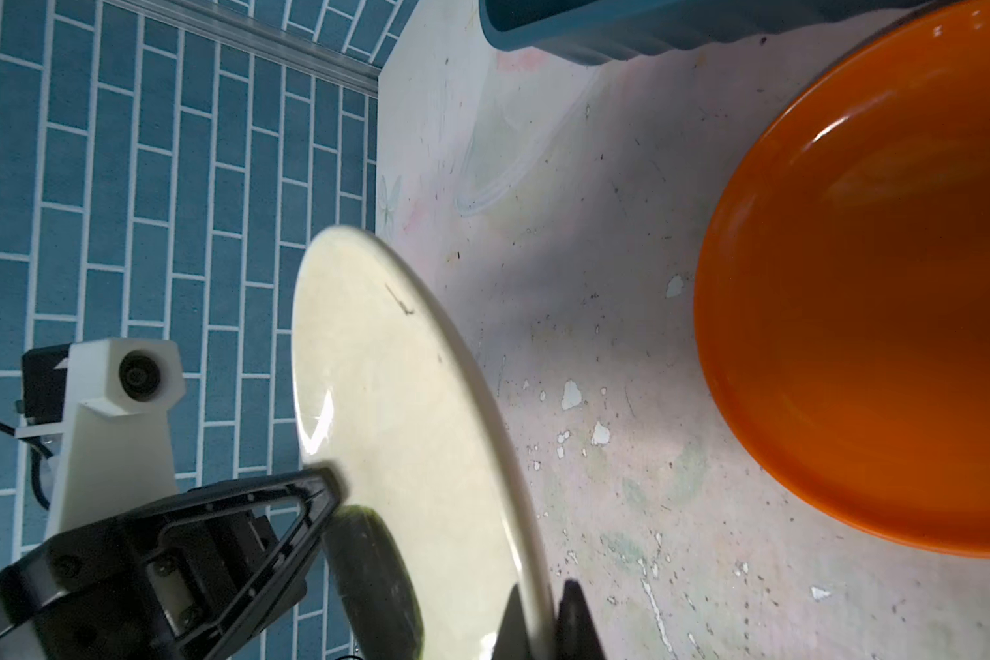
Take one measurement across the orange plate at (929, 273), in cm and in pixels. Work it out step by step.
Actual span ≈ 15.1 cm
Edge pixels: (925, 15), (925, 548)
Span in pixels = 548 - 15 = 533 px
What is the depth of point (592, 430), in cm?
27.7
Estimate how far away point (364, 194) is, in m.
0.746
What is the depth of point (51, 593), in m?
0.133
